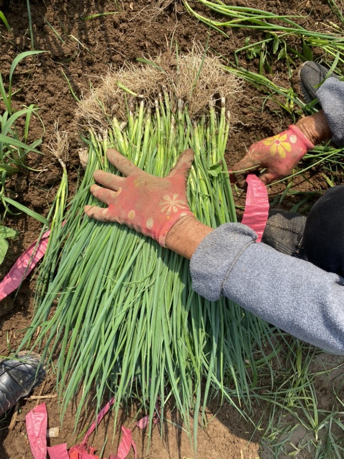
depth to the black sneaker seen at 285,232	70.7cm
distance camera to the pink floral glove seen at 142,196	60.1cm
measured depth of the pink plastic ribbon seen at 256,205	61.9cm
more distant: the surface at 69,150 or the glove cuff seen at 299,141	the surface at 69,150
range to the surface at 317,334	46.0cm
